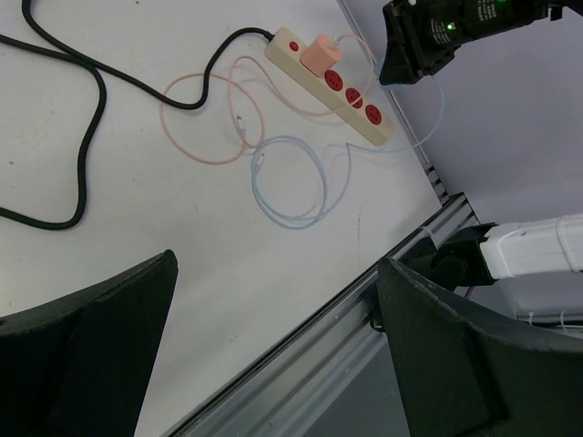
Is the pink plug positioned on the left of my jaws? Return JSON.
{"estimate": false}
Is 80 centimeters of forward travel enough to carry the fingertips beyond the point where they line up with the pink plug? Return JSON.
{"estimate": true}
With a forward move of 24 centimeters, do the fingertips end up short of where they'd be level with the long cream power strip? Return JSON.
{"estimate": true}
